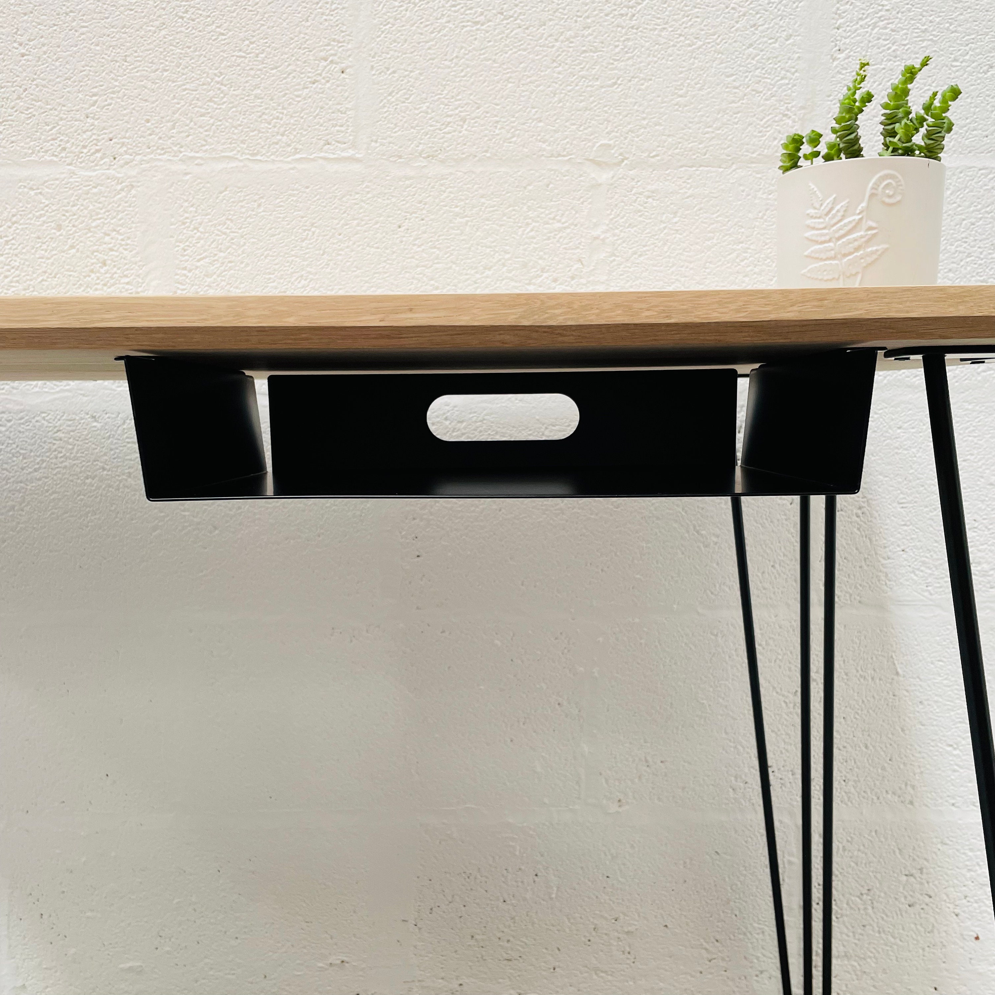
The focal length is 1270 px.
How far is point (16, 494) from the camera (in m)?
1.374
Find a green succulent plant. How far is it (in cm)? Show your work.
Position in the image: (891, 123)
Endpoints: (781, 153), (958, 96)
Span in pixels = sqrt((958 - 781)^2 + (153 - 96)^2) = 186 px
Real span ≈ 14.8 cm
Distance = focal length * real span / span in pixels = 1270 * 14.8 / 186 = 101.1 cm
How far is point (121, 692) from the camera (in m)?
1.383
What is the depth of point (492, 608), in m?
1.382
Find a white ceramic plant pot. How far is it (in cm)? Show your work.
Position in the image: (861, 223)
Endpoints: (777, 237), (942, 209)
Span in pixels = sqrt((942 - 777)^2 + (237 - 209)^2) = 167 px
Real span ≈ 12.9 cm
Distance = focal length * real span / span in pixels = 1270 * 12.9 / 167 = 98.1 cm
